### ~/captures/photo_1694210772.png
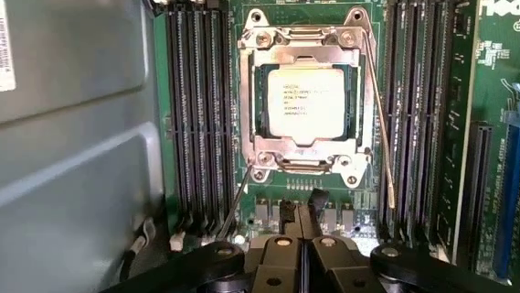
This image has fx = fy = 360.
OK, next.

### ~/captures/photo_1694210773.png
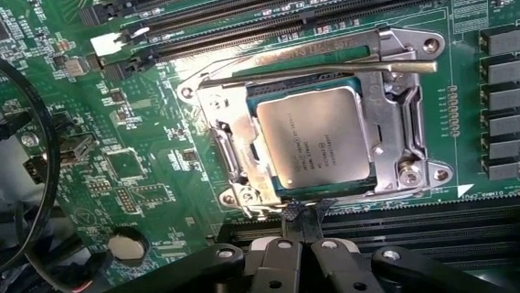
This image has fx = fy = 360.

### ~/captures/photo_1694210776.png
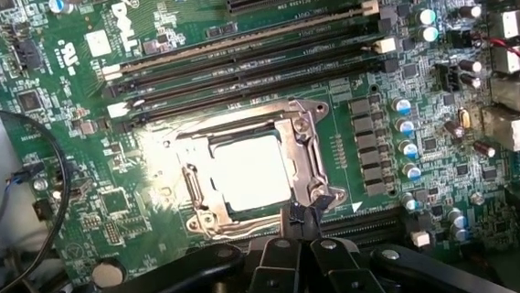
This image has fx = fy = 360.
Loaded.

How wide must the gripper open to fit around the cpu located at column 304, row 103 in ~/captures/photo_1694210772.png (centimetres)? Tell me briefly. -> About 4.3 centimetres.
